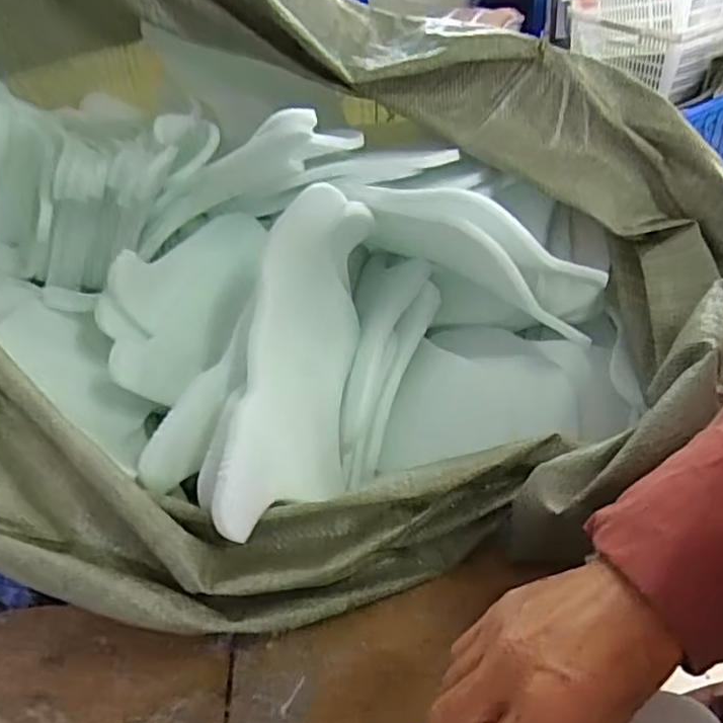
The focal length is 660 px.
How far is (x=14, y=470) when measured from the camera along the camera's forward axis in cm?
38.4

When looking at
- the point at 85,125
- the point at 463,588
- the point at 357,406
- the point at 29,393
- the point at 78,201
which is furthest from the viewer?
the point at 85,125

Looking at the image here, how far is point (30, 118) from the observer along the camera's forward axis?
635 mm

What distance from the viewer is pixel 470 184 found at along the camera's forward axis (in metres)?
0.55

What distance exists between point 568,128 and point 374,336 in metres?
0.24

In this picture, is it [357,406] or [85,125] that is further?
[85,125]

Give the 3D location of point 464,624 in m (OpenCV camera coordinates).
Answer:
(0.069, 0.173, 0.411)

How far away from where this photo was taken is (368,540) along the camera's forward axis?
1.329ft

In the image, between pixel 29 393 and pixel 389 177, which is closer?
pixel 29 393

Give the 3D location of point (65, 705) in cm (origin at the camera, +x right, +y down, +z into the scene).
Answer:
(-17.8, 21.3, 41.6)

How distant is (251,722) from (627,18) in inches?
76.13

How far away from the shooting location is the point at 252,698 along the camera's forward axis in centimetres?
39.7

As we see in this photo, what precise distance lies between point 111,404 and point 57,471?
0.436 ft

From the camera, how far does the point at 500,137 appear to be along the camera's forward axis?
55.1cm

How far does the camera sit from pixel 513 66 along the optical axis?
1.815ft

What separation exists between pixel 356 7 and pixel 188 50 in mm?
145

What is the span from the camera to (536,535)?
1.439 ft

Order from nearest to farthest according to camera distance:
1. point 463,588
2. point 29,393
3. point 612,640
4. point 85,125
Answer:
point 612,640
point 29,393
point 463,588
point 85,125

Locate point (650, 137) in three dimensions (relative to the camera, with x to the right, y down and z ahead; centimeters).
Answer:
(23.9, -18.1, 53.1)

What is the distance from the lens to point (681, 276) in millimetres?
482

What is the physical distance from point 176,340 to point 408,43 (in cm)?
30.9

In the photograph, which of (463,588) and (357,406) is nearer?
(463,588)

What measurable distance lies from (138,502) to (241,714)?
14.3 centimetres
